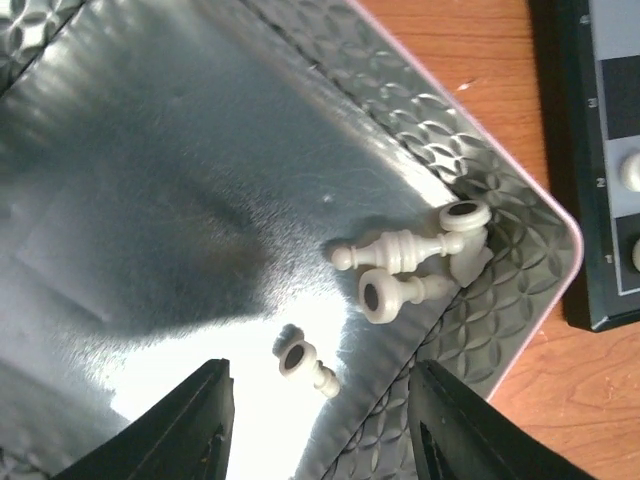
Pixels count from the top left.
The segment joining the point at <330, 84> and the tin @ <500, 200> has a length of 73 mm.
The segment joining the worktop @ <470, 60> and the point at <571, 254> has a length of 90 mm.
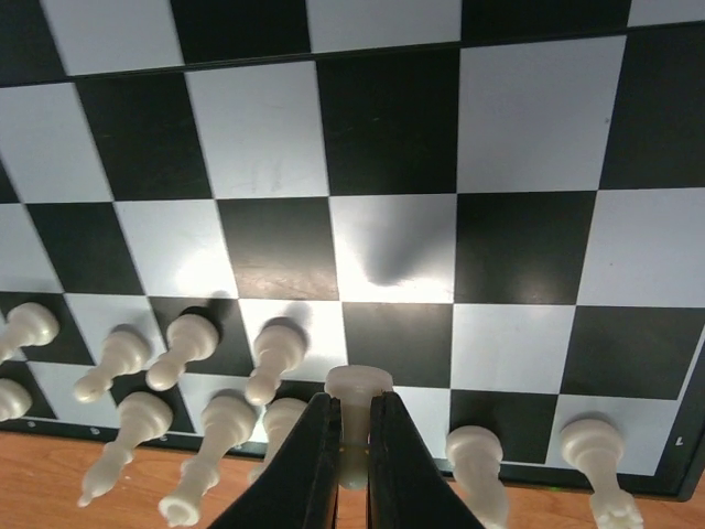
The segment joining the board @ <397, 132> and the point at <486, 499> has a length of 101 mm.
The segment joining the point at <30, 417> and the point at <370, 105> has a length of 192 mm.
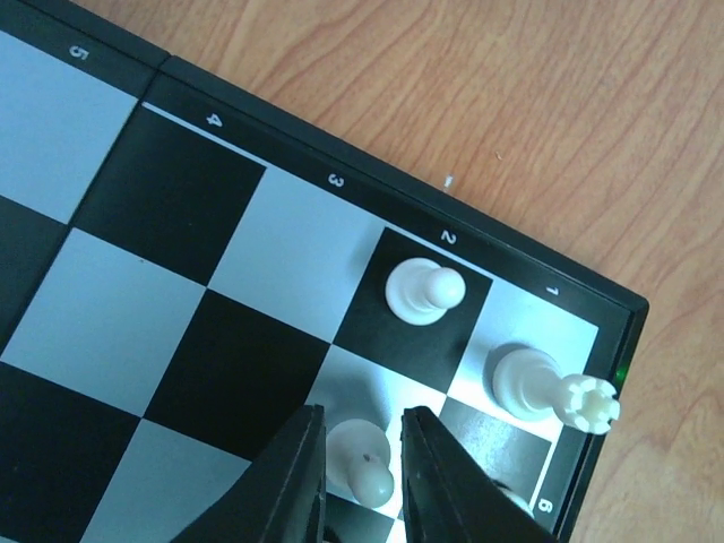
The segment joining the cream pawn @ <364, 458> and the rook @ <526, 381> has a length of 43 mm.
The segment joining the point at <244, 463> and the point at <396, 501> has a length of 37 mm.
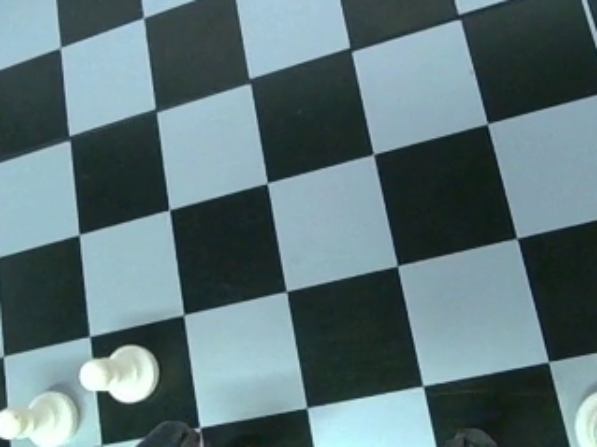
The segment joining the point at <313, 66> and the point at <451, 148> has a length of 48 mm.
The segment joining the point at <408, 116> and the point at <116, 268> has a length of 97 mm.
